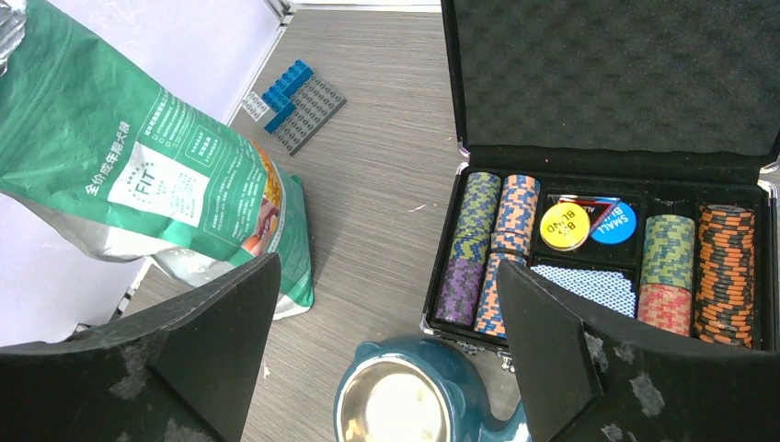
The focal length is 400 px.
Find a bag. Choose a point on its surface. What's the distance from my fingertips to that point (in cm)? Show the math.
Where the fingertips would meet: pixel (383, 267), depth ≈ 14.9 cm
Bag: pixel (150, 184), depth ≈ 32.2 cm
Ahead = object depth − fingertip depth = 32.2 − 14.9 = 17.3 cm
Right of the fingertips ≈ -19.4 cm
Down from the fingertips ≈ -4.7 cm
Total distance = √(ahead² + right² + down²) = √(17.3² + (-19.4)² + (-4.7)²) = 26.4 cm
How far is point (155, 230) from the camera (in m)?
0.325
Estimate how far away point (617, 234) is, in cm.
41.1
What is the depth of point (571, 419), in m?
0.088
